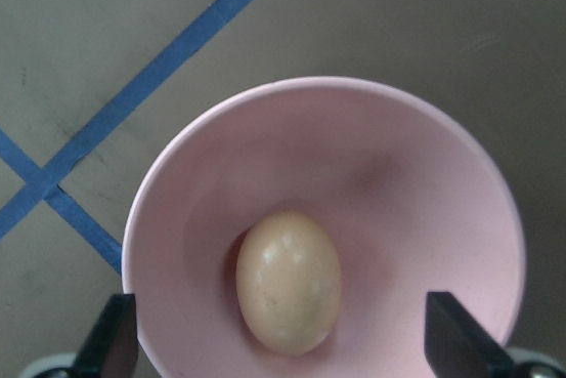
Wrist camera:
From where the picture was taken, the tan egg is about seven inches away.
